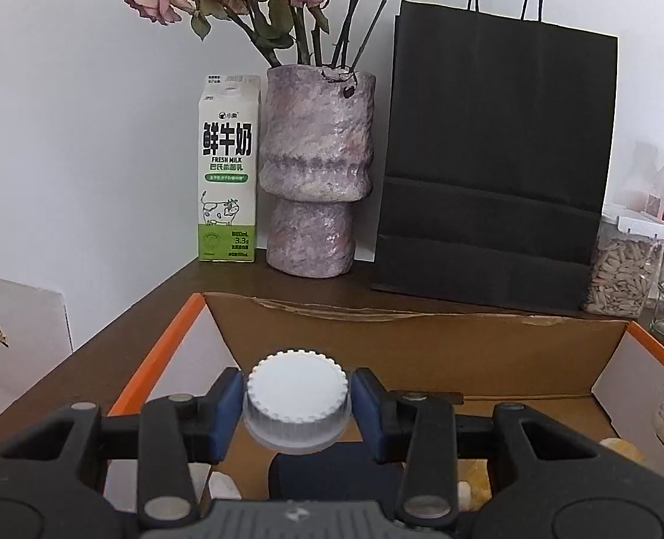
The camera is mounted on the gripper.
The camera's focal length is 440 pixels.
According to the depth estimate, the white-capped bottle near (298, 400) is 14 cm from the camera.
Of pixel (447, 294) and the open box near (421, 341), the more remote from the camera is pixel (447, 294).
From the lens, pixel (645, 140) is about 49 cm away.
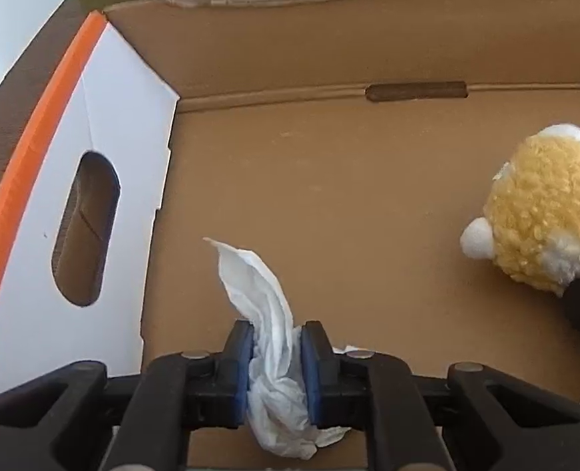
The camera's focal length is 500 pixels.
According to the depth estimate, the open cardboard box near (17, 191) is 14 cm from the camera.
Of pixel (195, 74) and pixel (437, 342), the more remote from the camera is pixel (195, 74).
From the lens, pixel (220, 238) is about 21 cm away.
